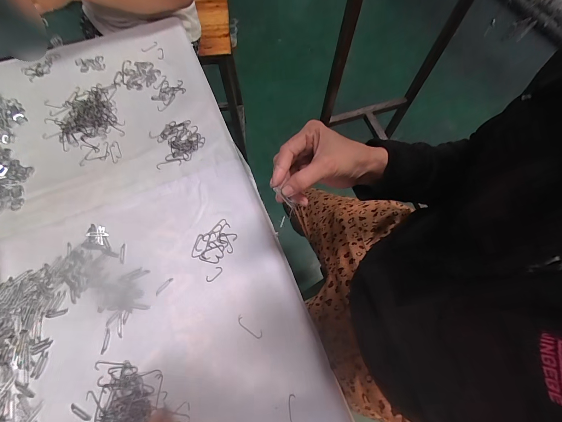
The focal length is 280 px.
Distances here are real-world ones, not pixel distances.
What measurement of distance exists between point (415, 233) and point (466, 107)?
1.83 metres

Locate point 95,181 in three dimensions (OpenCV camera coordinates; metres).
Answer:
(-0.333, -0.052, 0.491)

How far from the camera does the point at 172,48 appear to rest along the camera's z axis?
2.105 feet

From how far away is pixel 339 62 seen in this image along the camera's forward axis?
0.89 meters

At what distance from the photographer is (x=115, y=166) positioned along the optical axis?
507mm

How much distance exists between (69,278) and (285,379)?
0.36 meters

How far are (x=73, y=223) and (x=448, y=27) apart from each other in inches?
45.08

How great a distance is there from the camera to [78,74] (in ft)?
1.96

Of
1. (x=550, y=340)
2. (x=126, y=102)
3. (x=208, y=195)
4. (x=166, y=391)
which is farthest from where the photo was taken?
(x=126, y=102)

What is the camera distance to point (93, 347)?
15.25 inches

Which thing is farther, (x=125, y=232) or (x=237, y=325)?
(x=125, y=232)

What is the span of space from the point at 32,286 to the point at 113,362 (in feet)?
0.59

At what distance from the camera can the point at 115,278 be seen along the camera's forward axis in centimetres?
42.6

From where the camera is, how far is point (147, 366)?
0.38 m

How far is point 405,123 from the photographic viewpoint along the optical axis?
172.6 centimetres

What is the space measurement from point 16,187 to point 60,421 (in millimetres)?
389

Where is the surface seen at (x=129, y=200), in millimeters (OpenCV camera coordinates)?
(-265, -18, 481)

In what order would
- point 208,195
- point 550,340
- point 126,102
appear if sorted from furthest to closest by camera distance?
point 126,102
point 208,195
point 550,340

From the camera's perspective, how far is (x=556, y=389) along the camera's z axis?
146 millimetres

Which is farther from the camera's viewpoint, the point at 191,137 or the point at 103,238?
the point at 191,137

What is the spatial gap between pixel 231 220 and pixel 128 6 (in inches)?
21.35

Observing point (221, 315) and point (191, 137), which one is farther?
point (191, 137)

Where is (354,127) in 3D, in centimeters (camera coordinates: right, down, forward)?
(29.6, -33.6, 115.0)
